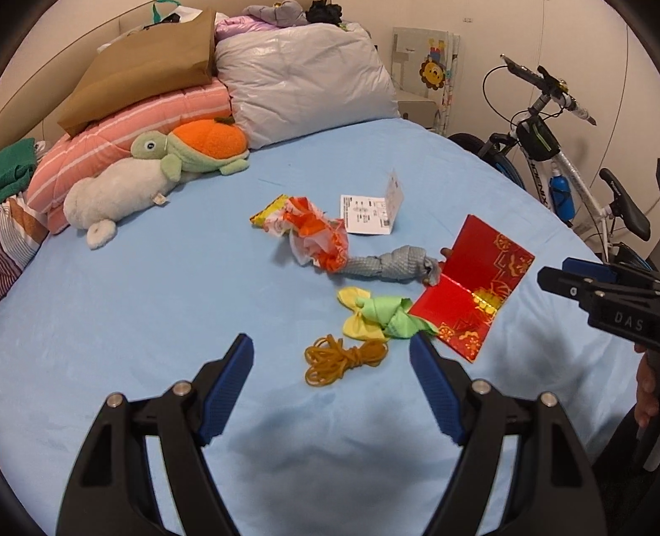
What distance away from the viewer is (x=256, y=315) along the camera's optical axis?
10.09 inches

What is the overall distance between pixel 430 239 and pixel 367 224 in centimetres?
9.0

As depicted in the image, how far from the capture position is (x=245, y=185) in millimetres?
422

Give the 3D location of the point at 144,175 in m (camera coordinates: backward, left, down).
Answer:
(-0.366, 0.348, -0.175)

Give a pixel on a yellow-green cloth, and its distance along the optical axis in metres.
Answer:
(379, 317), 0.230 metres

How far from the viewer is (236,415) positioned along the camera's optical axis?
0.615 feet

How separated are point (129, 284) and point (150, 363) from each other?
5.41 inches

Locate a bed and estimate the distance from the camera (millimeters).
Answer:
(120, 299), 264 millimeters

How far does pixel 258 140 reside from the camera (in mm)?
501

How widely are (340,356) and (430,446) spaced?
11.7 centimetres

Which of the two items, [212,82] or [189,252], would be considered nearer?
[189,252]

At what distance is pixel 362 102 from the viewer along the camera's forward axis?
56.8 cm

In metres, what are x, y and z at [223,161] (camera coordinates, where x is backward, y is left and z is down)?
(-0.437, 0.207, -0.206)

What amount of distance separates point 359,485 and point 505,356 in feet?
0.64

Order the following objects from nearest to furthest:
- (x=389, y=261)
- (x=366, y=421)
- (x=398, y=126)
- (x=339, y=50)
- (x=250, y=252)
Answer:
(x=366, y=421) < (x=389, y=261) < (x=250, y=252) < (x=339, y=50) < (x=398, y=126)

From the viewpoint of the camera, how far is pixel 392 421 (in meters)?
0.19

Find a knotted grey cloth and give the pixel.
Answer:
(387,264)

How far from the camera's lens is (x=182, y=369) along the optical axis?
212 mm

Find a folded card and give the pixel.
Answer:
(371,210)

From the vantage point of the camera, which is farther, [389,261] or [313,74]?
[313,74]

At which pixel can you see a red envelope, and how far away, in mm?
(476,282), 262 mm

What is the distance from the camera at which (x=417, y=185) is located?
16.50 inches
